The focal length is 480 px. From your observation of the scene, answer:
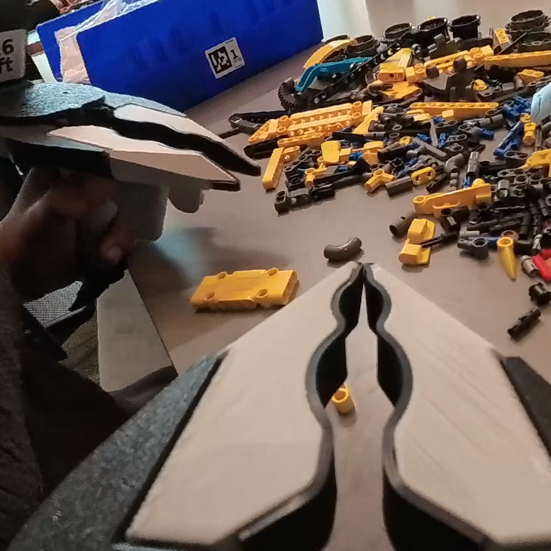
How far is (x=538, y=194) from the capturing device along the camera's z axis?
0.238m

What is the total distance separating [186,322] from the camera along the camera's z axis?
27.5cm

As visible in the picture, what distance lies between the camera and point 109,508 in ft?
0.232

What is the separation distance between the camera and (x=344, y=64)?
47.1 cm

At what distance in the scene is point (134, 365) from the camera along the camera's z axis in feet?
3.396

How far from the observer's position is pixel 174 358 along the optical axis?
0.253m

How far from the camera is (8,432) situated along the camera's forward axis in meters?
0.169
